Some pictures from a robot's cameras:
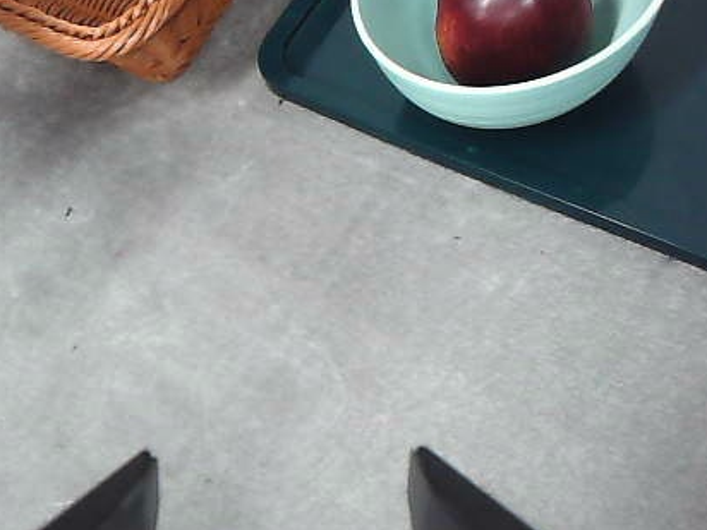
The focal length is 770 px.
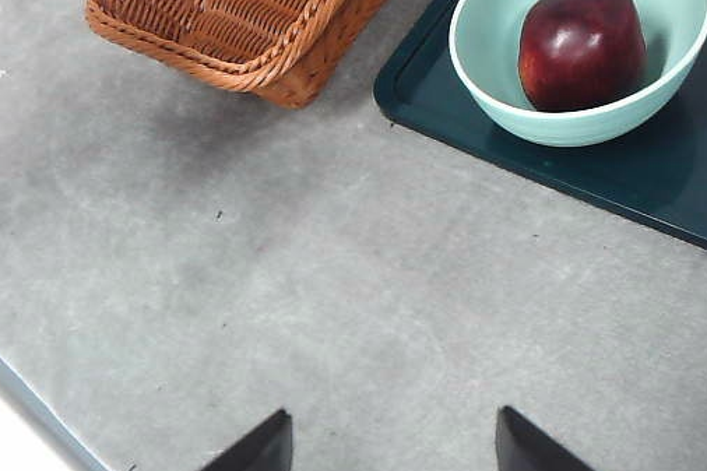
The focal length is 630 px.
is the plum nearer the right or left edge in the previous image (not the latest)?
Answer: right
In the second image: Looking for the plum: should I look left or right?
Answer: right
